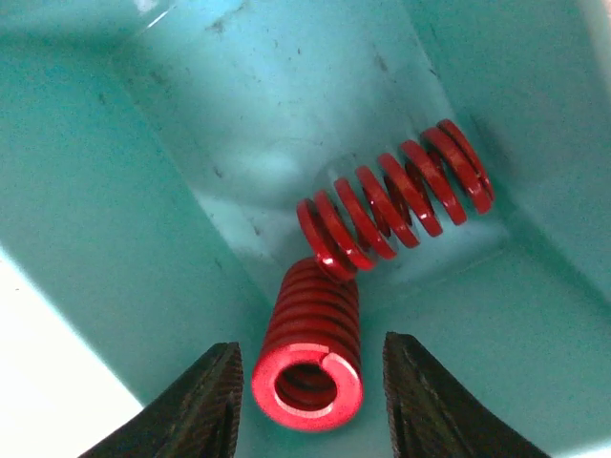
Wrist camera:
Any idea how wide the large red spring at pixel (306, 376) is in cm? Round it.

3 centimetres.

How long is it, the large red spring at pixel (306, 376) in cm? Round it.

4 centimetres.

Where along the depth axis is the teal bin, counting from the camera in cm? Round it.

13 centimetres.

